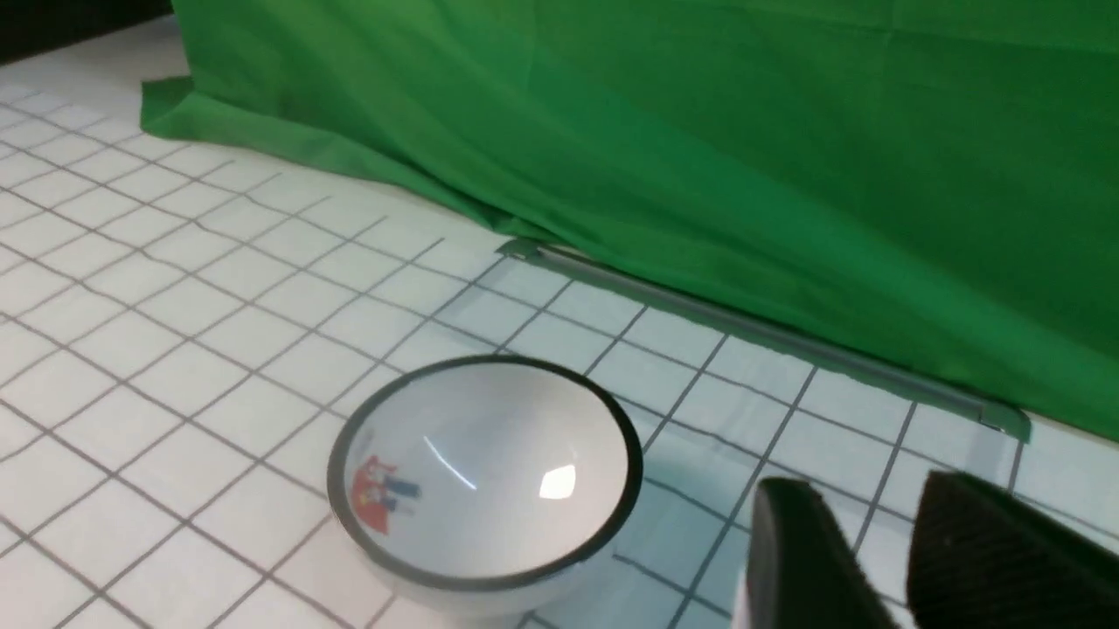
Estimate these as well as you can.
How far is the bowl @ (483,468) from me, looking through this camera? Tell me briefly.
Estimated at 322 millimeters.
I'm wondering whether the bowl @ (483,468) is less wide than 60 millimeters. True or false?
False
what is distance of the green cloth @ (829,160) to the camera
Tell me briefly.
Estimated at 377 millimeters.
